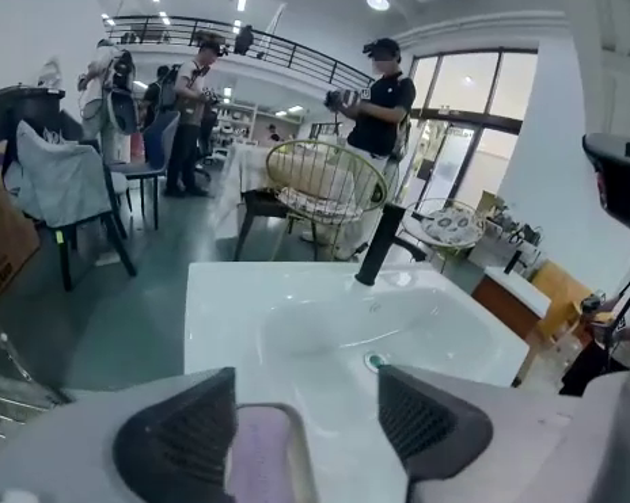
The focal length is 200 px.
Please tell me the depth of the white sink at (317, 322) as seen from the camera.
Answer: 13.8 inches.
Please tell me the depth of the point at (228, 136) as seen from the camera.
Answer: 184.2 inches.
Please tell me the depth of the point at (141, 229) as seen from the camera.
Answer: 45.6 inches.
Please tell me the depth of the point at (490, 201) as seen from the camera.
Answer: 102.5 inches.
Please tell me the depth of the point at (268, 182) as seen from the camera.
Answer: 37.6 inches.
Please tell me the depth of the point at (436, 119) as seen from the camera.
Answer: 157.3 inches.
